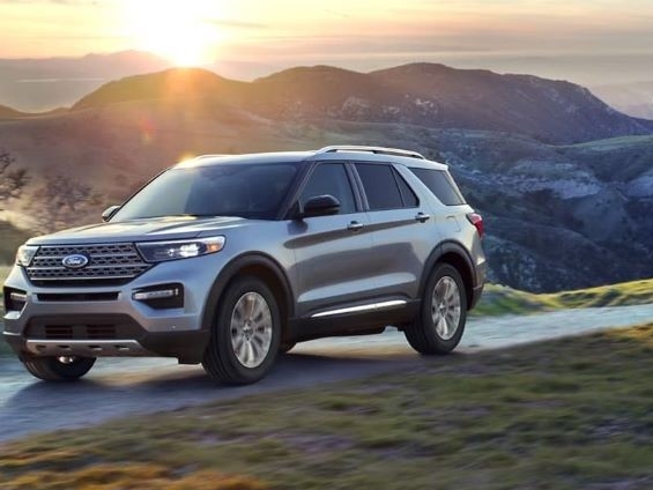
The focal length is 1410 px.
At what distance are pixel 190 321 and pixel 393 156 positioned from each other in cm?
386

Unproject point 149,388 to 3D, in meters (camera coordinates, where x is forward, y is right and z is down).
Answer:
(11.43, -1.44, 1.18)

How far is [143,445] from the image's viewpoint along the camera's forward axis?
8.24 m

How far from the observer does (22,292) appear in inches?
443

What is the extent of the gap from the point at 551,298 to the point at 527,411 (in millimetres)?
15499

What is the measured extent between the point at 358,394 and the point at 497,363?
2.30 meters

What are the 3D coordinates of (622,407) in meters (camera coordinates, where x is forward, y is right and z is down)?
(9.66, 1.99, 1.10)

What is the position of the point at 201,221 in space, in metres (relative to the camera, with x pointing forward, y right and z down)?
(11.47, -1.02, -0.19)

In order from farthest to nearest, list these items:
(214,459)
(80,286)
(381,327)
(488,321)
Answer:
(488,321) → (381,327) → (80,286) → (214,459)

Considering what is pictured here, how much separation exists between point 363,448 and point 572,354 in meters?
5.00

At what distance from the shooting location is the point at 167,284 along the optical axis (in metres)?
10.6

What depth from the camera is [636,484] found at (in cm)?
735

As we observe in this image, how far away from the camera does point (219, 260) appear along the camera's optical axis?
35.6 ft

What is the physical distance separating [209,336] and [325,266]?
1.61m

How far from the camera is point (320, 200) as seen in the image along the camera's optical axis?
11684mm

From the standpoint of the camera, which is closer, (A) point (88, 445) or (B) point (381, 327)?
(A) point (88, 445)

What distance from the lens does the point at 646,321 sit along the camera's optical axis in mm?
16238

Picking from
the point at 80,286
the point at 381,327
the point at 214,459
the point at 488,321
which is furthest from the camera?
the point at 488,321

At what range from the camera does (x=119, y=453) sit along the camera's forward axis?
7.99 metres

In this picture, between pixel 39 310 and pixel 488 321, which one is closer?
pixel 39 310

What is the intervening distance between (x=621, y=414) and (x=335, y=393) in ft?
7.11

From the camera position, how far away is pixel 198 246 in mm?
10809

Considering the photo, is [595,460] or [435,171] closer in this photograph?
[595,460]
